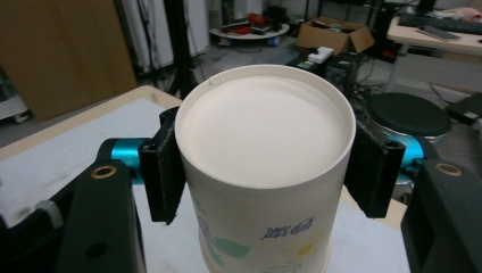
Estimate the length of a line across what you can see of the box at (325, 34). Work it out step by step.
Real size ≈ 73.1 cm
Opposite edges: (300, 30), (372, 43)
Size in the image = √((372 - 300)² + (43 - 30)²) = 73 px
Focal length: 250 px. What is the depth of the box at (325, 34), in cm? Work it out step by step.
Distance from the camera = focal length · real size / size in the image = 250 · 73.1 / 73 = 250.3 cm
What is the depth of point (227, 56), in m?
2.643
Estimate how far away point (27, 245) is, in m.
0.059
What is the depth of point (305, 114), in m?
0.089
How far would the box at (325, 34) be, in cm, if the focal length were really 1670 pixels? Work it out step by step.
Distance from the camera = focal length · real size / size in the image = 1670 · 73.1 / 73 = 1672.3 cm
